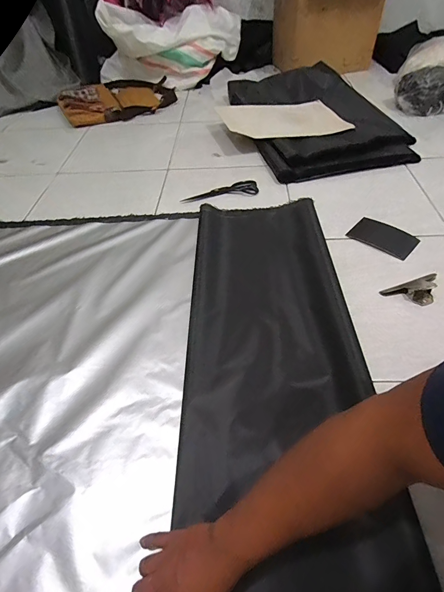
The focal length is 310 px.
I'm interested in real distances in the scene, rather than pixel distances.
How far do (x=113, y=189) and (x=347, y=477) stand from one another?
1.034m

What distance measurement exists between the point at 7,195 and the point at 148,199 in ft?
1.631

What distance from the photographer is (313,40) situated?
1.496 metres

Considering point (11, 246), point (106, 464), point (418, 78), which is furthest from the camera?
point (418, 78)

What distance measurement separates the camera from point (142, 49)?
4.759 ft

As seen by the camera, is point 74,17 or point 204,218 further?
point 74,17

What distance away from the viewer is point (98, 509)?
45.5 cm

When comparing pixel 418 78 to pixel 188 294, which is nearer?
pixel 188 294

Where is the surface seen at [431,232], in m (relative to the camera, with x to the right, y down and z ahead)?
(0.552, -0.166, 0.806)

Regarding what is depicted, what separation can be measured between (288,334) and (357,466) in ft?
1.227

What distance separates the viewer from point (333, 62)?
1597mm

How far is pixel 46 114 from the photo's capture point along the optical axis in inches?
57.64

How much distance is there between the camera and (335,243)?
30.85 inches

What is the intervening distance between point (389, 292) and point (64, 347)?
70.8cm

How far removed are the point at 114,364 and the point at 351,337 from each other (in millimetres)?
467

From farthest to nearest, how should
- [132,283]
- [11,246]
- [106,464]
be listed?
1. [11,246]
2. [132,283]
3. [106,464]

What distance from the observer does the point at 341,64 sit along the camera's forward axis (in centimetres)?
161.2

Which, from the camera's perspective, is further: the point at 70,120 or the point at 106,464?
the point at 70,120

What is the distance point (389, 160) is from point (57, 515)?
1266mm

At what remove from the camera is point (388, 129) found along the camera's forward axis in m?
1.126

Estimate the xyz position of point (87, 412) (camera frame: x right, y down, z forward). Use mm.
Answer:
(-241, 210, 553)

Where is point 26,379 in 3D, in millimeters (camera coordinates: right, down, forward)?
(-376, 161, 600)

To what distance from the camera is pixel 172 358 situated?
0.609m
